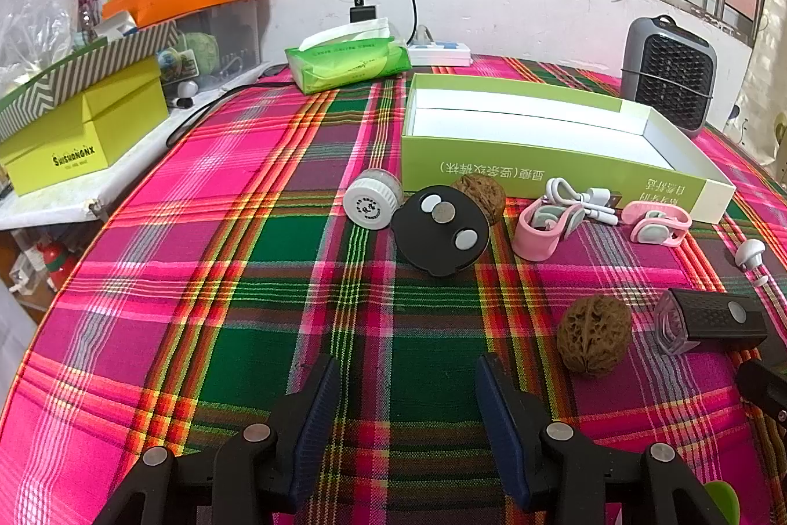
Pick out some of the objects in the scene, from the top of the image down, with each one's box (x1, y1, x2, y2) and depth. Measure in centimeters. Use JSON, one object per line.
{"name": "gray portable heater", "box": [621, 15, 717, 137], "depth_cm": 26.0}
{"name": "green tissue pack", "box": [286, 37, 411, 94], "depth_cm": 34.1}
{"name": "green cardboard box", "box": [401, 74, 735, 223], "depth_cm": 26.6}
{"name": "brown walnut", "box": [451, 173, 506, 226], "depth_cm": 16.9}
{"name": "white earphone", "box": [545, 178, 619, 226], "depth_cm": 17.5}
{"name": "black round disc", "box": [390, 185, 489, 277], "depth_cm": 15.8}
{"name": "pink nail clipper", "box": [512, 198, 586, 262], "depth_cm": 16.7}
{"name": "pink nail clipper", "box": [621, 201, 692, 248], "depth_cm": 16.6}
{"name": "brown walnut", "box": [557, 295, 632, 377], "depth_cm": 11.1}

